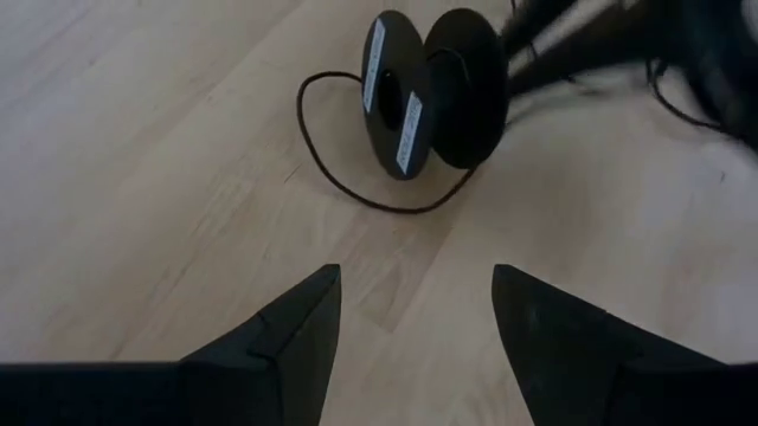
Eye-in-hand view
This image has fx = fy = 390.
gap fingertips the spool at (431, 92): 0.070 m
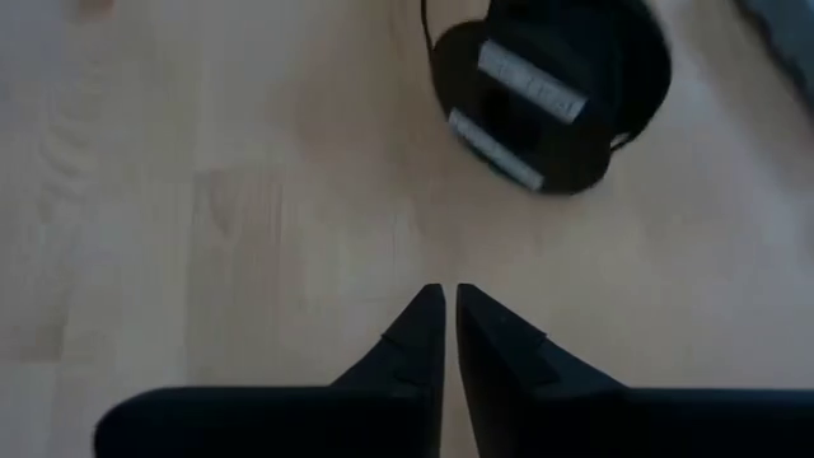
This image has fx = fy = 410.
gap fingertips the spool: 0.071 m
